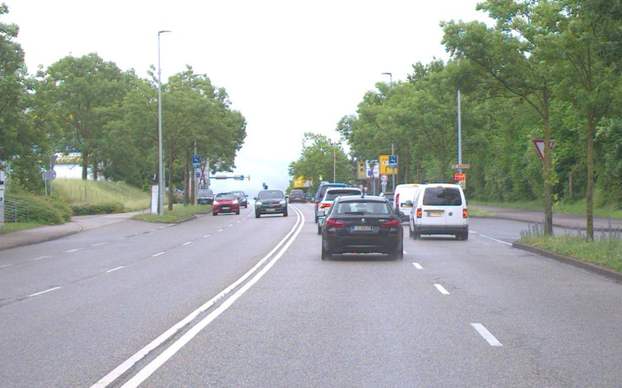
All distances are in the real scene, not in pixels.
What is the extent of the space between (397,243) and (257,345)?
21615 millimetres

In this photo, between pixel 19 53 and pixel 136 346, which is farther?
pixel 19 53

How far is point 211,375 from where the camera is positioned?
563 inches

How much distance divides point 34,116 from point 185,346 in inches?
1753

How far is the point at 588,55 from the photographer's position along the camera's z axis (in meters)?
39.9

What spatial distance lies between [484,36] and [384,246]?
10.8 meters

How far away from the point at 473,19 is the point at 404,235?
36.8ft

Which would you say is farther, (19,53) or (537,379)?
(19,53)

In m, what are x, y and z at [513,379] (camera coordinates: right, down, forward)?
(1.64, 1.50, 14.26)

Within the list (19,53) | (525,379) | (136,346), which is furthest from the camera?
(19,53)

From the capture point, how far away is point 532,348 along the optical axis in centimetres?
1685

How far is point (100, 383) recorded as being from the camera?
1380cm

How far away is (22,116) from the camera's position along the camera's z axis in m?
60.3

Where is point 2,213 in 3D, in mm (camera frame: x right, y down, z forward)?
(-13025, 796, 74890)

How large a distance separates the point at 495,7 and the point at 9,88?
19733mm

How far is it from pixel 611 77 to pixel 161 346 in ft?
81.6

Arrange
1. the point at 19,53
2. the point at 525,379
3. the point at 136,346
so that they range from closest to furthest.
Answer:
the point at 525,379
the point at 136,346
the point at 19,53

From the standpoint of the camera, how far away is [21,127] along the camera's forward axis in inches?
2353

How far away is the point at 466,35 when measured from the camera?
157ft

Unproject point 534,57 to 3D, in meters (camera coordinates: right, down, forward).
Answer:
(5.97, -3.63, 47.01)

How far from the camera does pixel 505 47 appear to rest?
4719cm

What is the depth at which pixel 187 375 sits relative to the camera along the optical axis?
561 inches
